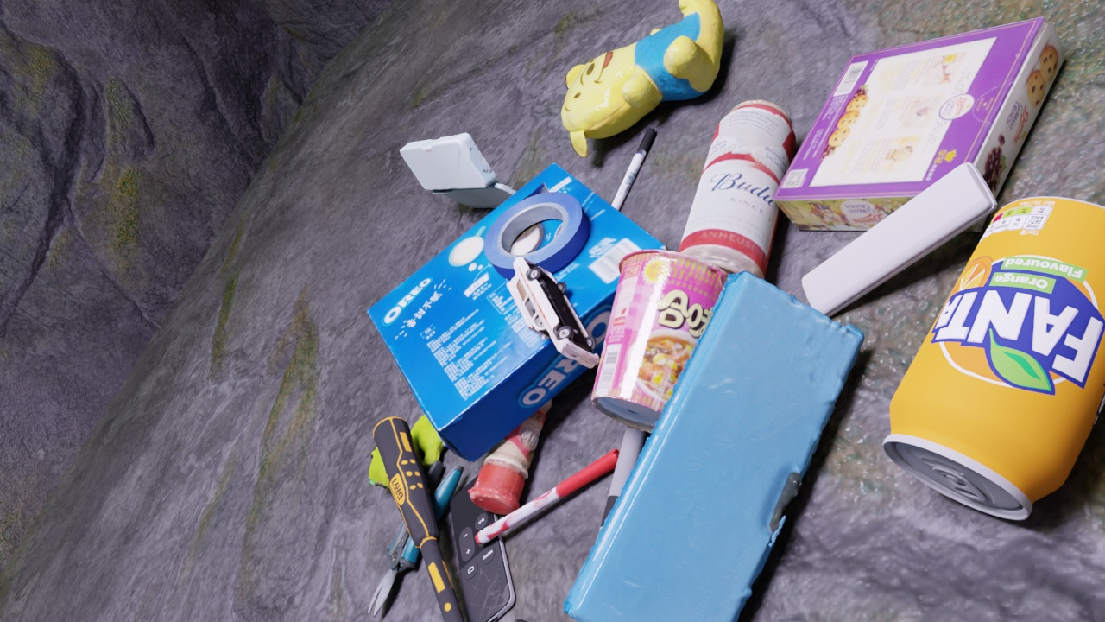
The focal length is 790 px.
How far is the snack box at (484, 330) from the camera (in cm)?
70.7
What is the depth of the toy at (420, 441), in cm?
80.1
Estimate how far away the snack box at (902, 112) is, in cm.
55.1
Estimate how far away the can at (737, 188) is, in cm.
62.3
